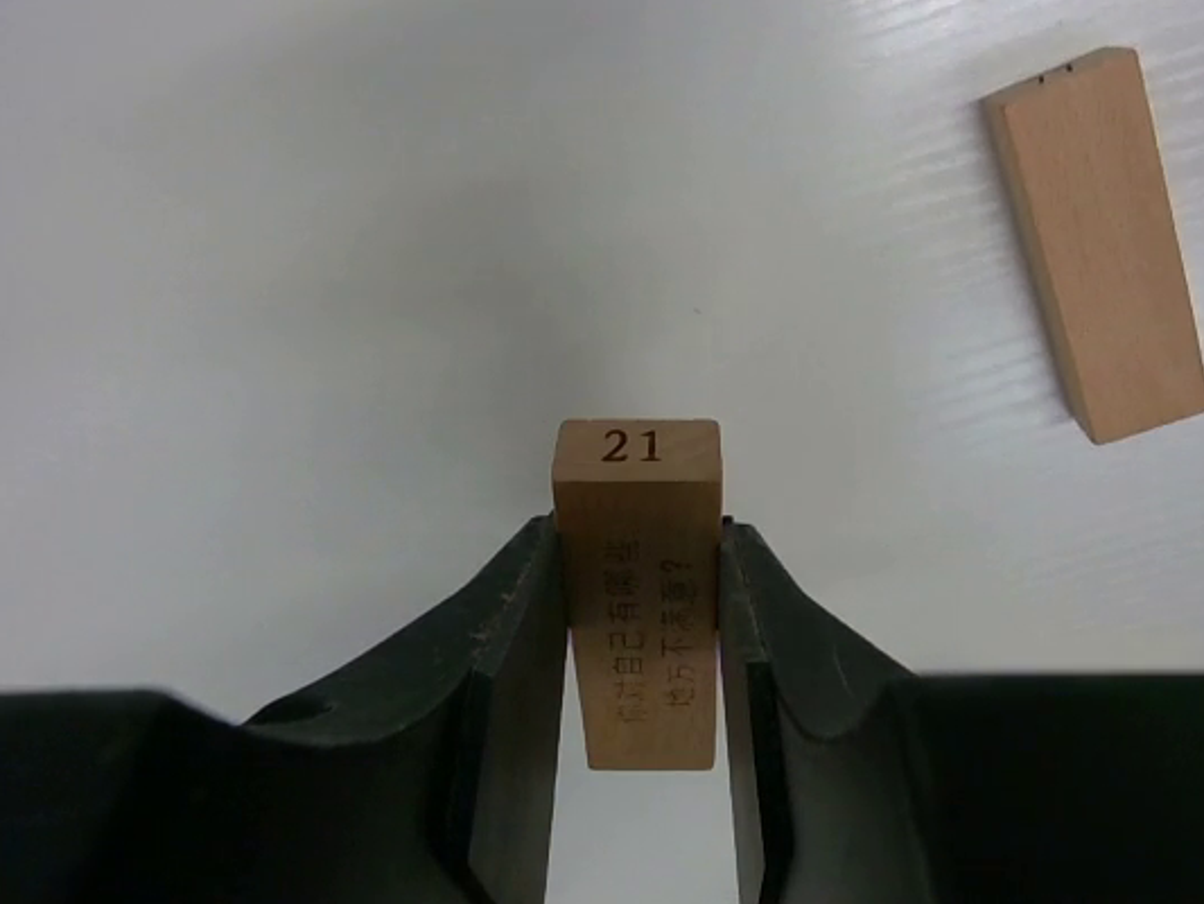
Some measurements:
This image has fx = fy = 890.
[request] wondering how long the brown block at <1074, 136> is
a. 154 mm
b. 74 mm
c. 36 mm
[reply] b
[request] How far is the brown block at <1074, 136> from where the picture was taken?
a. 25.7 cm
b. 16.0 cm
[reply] b
